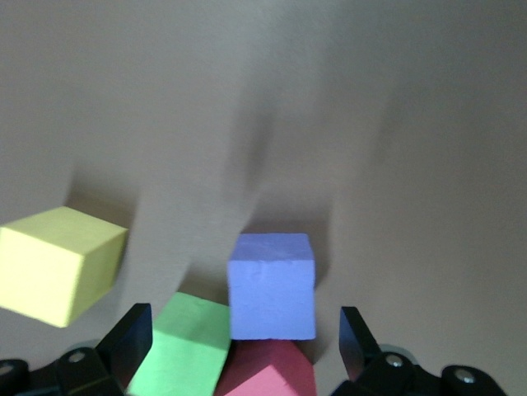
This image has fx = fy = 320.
Supposing the image were spun a quarter turn four times, would the pink block @ 264,367 lie to the right or left of the green block @ 184,362? -> Right.
From the viewpoint of someone looking back toward the camera, is the pink block @ 264,367 right of the yellow block @ 61,252? -> No.
If the yellow block @ 61,252 slides left in the image, does the sideways gap between it and the green block @ 184,362 get smaller? -> No.
If you crop this photo a little at a time from the bottom edge, which of the green block @ 184,362 or the yellow block @ 61,252 gets cut off first? -> The green block.
Which of the yellow block @ 61,252 or the green block @ 184,362 leaves more empty space between itself and the top of the image? -> The green block.
